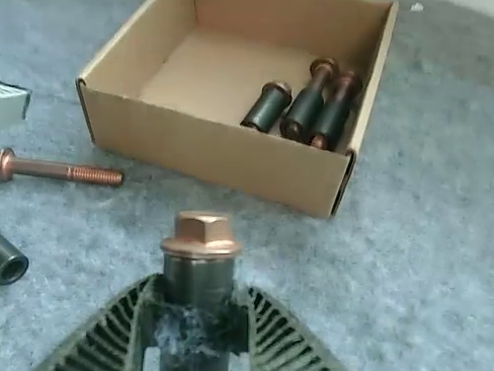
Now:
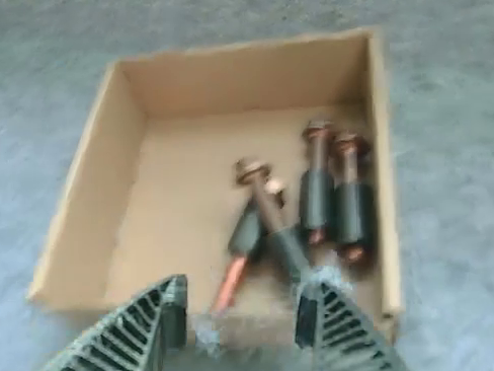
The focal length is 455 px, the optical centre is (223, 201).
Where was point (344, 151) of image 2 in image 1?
[341, 82]
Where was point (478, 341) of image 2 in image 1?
[397, 224]
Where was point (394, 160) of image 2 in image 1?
[375, 106]
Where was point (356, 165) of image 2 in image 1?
[346, 93]
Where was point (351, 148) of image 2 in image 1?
[347, 81]
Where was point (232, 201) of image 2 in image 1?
[243, 93]
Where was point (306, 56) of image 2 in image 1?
[338, 5]
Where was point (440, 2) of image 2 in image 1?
[445, 23]
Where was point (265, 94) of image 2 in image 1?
[295, 30]
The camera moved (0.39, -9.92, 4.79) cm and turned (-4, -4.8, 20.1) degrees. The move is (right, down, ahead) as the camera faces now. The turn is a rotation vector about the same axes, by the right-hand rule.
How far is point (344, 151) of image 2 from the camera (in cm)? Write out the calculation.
Same point in image 1: (341, 82)
Lens distortion: small
Corrected for the turn = (341, 82) rotated by (4, 4.8, -20.1) degrees = (329, 3)
Disparity in y = 3 - 151 = -148 px
Pixels from centre = 3 - 201 = -198 px
Depth = (focal length × move down - pixels from centre × move ahead) / disparity = (455 × (-9.92) - (-198) × 4.79) / (-148) = (-4513.6 - (-948.42)) / (-148) = -3565.18 / (-148) = 24.1 cm
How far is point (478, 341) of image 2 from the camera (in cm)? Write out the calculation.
Same point in image 1: (397, 224)
Lens distortion: small
Corrected for the turn = (397, 224) rotated by (4, 4.8, -20.1) degrees = (434, 123)
Disparity in y = 123 - 341 = -218 px
Pixels from centre = 123 - 201 = -78 px
Depth = (focal length × move down - pixels from centre × move ahead) / disparity = (455 × (-9.92) - (-78) × 4.79) / (-218) = (-4513.6 - (-373.62)) / (-218) = -4139.98 / (-218) = 19.0 cm
